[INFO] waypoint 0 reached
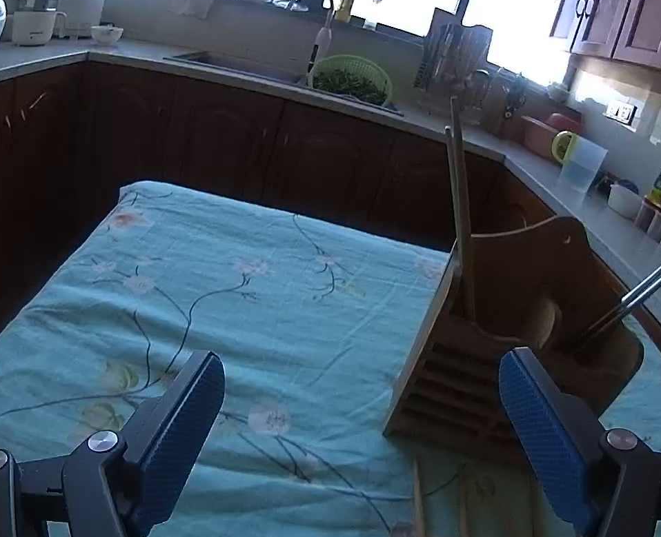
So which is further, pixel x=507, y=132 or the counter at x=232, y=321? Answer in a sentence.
Pixel x=507, y=132 is further away.
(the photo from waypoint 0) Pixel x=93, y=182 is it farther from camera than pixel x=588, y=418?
Yes
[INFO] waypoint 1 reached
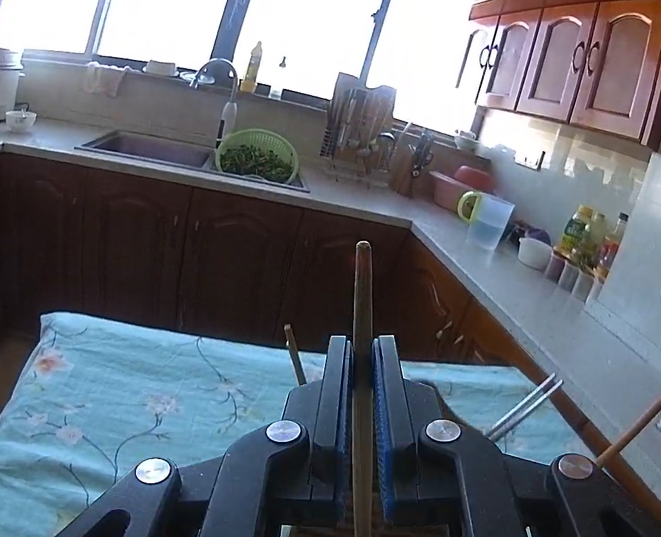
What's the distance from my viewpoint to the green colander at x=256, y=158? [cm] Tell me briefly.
Looks like 147.1 centimetres.
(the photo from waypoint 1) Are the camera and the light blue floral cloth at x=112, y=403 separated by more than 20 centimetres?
Yes
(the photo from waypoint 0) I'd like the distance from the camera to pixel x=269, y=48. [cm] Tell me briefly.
Around 155.7 centimetres.
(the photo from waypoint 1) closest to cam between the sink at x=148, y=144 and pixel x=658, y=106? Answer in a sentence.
That's pixel x=658, y=106.
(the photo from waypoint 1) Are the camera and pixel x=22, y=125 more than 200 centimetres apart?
No
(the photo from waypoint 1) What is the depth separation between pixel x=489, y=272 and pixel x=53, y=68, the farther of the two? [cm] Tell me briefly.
Approximately 34.4 centimetres.
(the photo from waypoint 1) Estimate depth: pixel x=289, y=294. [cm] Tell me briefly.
Around 142.2 centimetres.
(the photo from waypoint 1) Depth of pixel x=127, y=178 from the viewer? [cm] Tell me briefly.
Approximately 116.0 centimetres.
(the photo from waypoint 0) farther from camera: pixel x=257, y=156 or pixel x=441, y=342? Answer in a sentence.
The more distant is pixel x=257, y=156.
